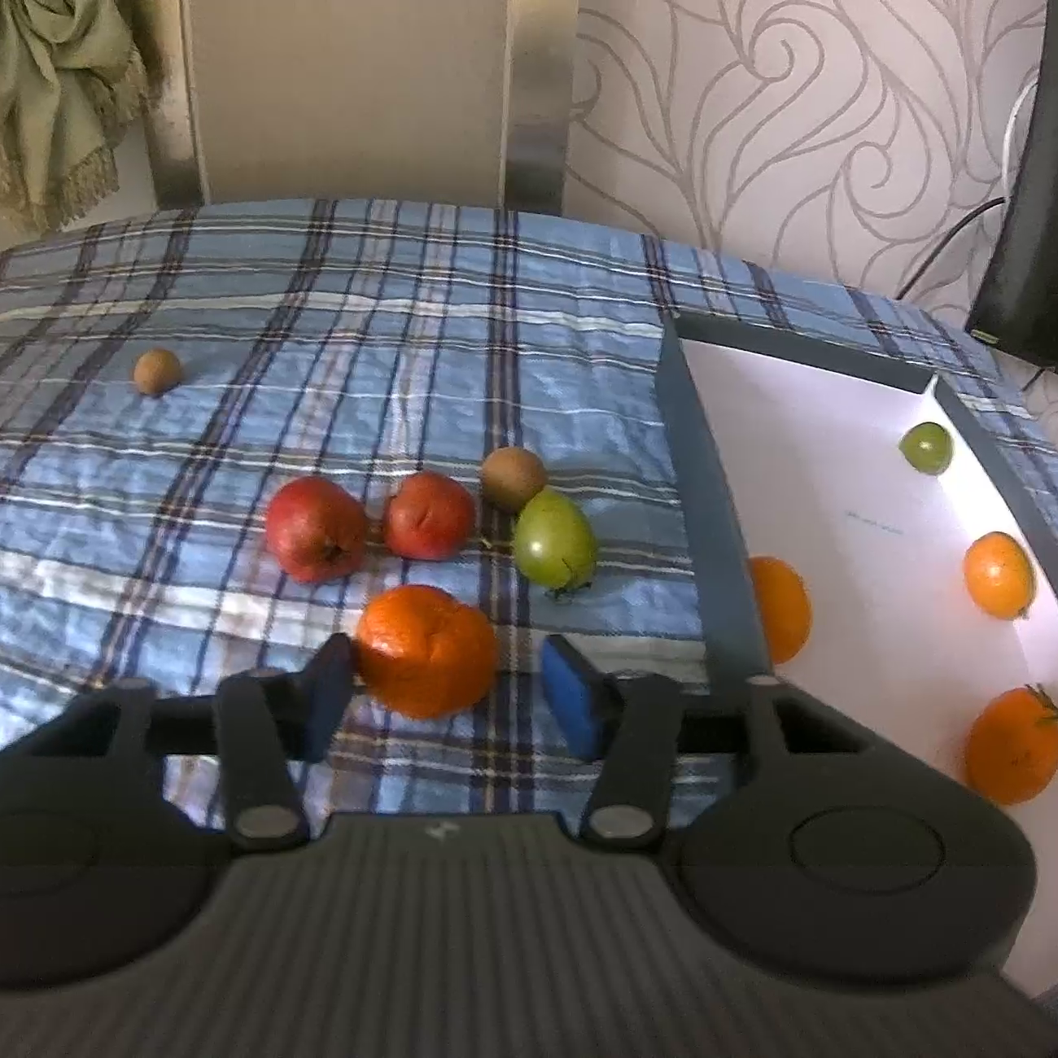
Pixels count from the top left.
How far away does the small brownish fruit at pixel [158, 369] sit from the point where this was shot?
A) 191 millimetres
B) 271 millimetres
B)
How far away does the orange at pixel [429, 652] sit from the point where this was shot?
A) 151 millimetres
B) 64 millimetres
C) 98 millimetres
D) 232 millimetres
A)
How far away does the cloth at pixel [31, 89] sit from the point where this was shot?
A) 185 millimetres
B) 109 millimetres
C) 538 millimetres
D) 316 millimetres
D)
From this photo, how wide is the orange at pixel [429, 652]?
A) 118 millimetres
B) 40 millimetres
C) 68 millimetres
B)
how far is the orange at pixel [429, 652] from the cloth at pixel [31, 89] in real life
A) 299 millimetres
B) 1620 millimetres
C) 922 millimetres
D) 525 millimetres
D)
